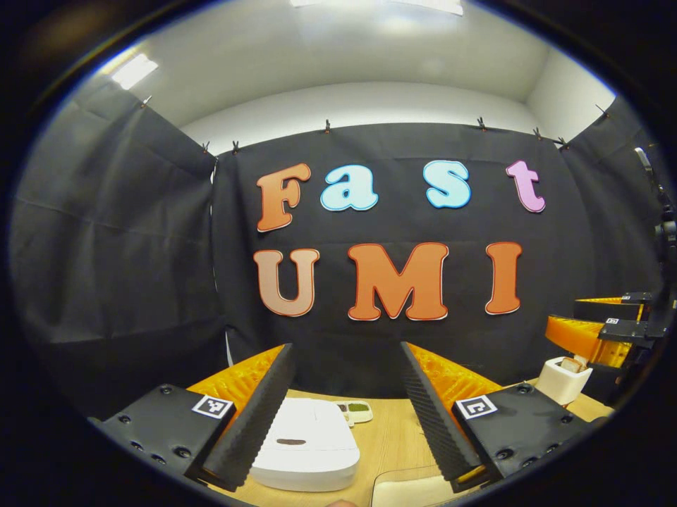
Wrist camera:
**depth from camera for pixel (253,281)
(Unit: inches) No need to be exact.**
Close to 40 inches.

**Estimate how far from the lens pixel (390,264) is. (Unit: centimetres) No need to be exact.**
It's roughly 76 centimetres from the lens.

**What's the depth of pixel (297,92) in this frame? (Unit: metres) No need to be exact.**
Approximately 1.24 metres.

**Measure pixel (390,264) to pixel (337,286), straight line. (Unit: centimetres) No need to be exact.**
I get 22 centimetres.

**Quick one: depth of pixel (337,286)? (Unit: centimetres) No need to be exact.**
I'd estimate 83 centimetres.

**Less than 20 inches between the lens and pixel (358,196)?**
no

